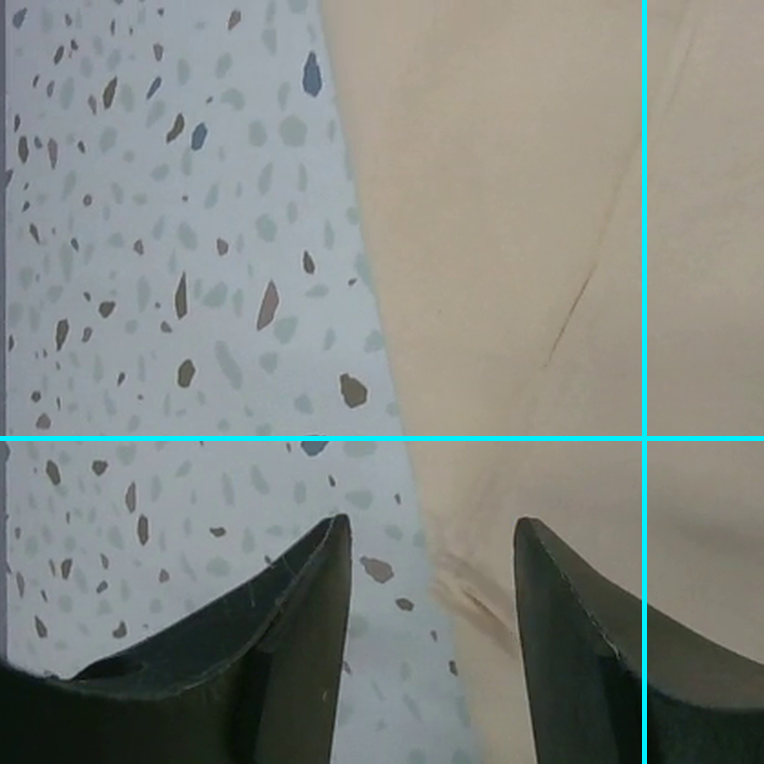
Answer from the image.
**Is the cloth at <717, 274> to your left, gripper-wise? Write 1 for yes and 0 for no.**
0

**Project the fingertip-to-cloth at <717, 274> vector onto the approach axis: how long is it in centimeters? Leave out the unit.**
10.4

